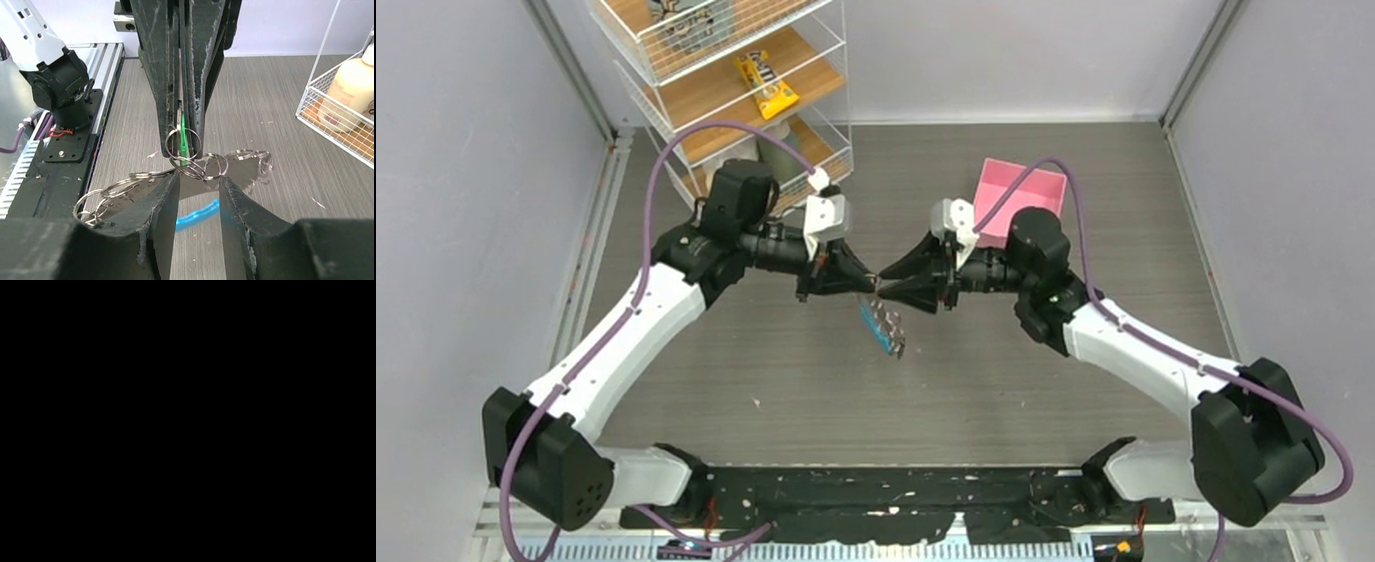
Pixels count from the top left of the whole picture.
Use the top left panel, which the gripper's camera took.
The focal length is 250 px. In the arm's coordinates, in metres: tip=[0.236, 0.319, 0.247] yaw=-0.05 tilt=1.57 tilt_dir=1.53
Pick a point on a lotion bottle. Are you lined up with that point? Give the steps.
Lotion bottle: pixel (356, 82)
Where the gripper would land if lowered straight down: (197, 181)
Error right in the image: about 0.249 m
Error up in the image: about 0.254 m
Image right, in the arm's axes = (cos(yaw), sin(yaw)) = (cos(-0.05), sin(-0.05)) = (0.999, -0.050)
Image up, in the arm's axes = (-sin(yaw), cos(yaw)) = (0.050, 0.999)
Move = error right * image right + error up * image up = 0.249 * (0.999, -0.050) + 0.254 * (0.050, 0.999) = (0.261, 0.241) m
Target = tip + move = (0.236, 0.319) + (0.261, 0.241) = (0.497, 0.560) m
Distance to move = sqrt(0.261^2 + 0.241^2) = 0.355 m
Lined up (within 0.02 m)? 0.355 >= 0.02, so no
